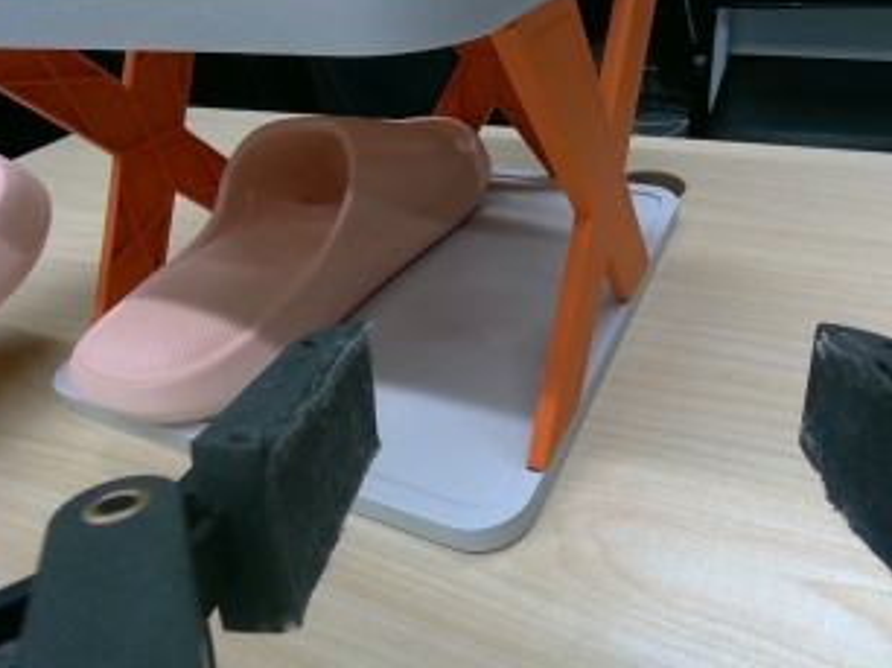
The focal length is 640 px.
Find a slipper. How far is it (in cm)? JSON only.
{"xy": [325, 182], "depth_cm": 35.9}
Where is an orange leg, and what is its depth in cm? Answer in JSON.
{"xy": [126, 115], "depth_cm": 29.7}
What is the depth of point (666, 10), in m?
2.040
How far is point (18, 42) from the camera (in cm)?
15.2
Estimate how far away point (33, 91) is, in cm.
25.9
